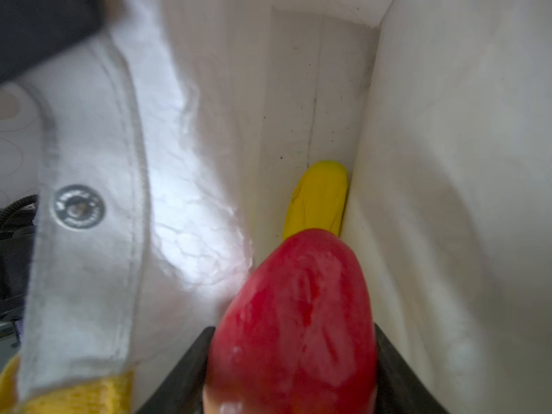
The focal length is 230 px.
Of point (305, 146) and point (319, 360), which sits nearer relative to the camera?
point (319, 360)

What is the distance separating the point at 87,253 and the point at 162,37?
0.220ft

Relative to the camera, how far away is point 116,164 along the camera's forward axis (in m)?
0.067

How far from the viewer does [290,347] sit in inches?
2.79

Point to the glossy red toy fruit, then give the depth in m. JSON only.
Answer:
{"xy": [296, 323], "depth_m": 0.074}

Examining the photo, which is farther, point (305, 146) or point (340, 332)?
point (305, 146)

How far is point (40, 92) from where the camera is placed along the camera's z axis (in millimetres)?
53

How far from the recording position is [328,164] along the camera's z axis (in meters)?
0.214

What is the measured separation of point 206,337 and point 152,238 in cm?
3.9

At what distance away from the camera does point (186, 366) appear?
0.237 feet

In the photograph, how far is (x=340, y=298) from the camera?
0.079 metres

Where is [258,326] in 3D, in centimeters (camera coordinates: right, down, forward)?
(-0.5, 3.5, 7.3)

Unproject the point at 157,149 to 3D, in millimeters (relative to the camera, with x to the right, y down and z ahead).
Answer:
(-33, -15, 68)

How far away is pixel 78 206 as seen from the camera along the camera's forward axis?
0.071 metres

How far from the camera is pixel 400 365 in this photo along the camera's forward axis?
6.8cm

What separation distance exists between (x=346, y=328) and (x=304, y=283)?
19 millimetres

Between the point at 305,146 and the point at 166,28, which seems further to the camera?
the point at 305,146

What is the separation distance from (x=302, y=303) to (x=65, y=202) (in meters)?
0.075
